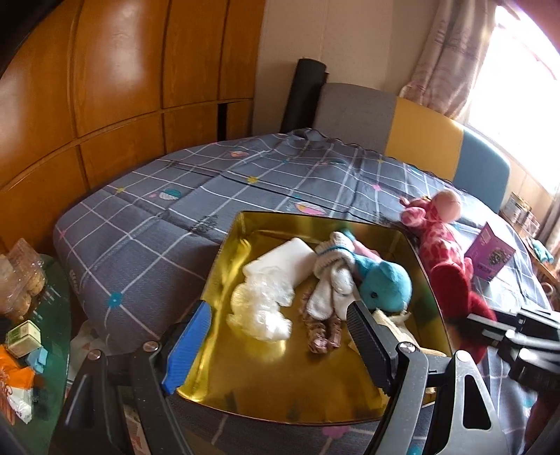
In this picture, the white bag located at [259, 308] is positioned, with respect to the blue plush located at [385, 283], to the left.
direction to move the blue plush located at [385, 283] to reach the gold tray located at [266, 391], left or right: left
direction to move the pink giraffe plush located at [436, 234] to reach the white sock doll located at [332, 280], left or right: left
